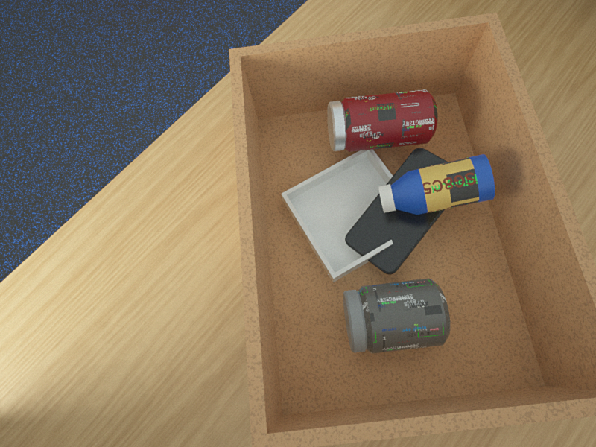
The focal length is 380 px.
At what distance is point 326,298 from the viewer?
446 millimetres

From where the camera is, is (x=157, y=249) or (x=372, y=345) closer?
(x=372, y=345)

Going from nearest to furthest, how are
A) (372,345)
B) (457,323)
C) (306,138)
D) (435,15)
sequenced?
(372,345), (457,323), (306,138), (435,15)

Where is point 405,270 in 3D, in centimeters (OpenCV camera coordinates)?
(12.6, 5.5, 45.1)

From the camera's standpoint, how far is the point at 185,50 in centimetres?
166.6

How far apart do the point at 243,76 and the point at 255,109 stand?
80 millimetres

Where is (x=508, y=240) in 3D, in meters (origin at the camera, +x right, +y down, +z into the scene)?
(0.239, 0.019, 0.437)

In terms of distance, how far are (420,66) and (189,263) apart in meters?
0.375

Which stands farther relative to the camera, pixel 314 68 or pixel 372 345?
pixel 314 68

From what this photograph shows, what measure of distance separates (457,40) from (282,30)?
0.892 ft

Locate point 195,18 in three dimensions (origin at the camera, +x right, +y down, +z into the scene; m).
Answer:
(-0.460, -0.923, 1.727)

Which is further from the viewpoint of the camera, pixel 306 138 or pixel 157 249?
pixel 306 138

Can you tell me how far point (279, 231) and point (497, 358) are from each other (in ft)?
0.919

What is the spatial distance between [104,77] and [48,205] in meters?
0.603

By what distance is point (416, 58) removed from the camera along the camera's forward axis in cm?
46.1

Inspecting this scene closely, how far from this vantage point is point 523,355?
41.1 centimetres

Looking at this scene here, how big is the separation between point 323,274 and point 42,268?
13.95 inches

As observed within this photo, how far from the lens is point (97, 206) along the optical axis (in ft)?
1.676

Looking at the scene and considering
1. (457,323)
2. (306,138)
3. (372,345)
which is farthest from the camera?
(306,138)

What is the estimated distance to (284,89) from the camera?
486mm

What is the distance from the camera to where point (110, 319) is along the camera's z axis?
457mm

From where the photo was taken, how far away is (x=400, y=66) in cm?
47.1

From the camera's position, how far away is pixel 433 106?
434mm
